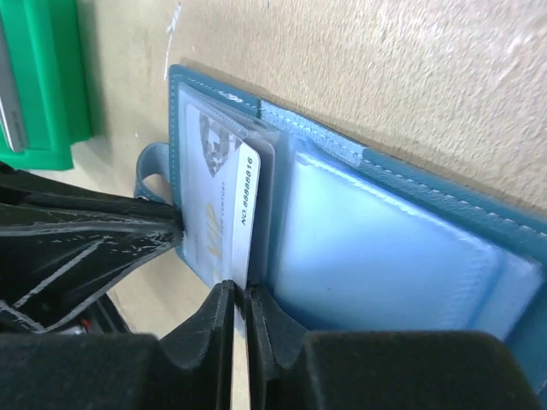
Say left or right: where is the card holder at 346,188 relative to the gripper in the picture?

right

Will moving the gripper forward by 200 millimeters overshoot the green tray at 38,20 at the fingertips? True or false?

true

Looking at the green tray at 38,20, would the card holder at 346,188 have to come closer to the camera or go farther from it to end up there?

farther

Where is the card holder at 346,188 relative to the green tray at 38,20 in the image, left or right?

right

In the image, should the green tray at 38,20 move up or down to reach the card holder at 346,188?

down

